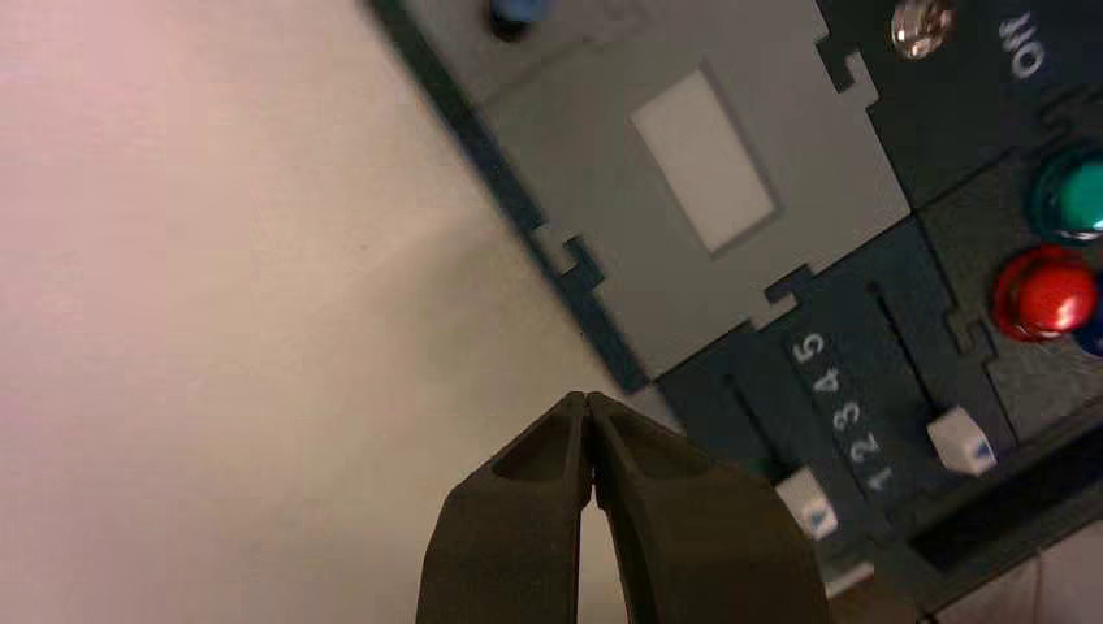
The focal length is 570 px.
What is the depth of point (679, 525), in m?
0.076
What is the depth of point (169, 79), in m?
0.234
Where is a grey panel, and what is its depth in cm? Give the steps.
Pixel: (624, 221)
Opposite edges: (559, 240), (871, 87)
Apparent span = sqrt((871 - 559)**2 + (240 - 87)**2) = 347 px
Actual span ~ 10.8 cm
Depth = focal length * actual span / apparent span = 570 * 10.8 / 347 = 17.7 cm
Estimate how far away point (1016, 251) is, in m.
0.189
